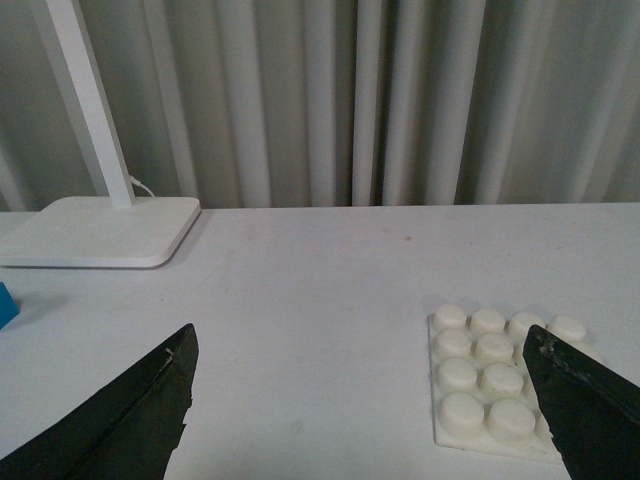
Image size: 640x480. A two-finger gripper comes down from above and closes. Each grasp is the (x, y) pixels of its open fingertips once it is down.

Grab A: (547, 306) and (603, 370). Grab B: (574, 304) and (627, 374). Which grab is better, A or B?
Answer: A

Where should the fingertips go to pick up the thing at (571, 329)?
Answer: [[563, 353], [574, 314]]

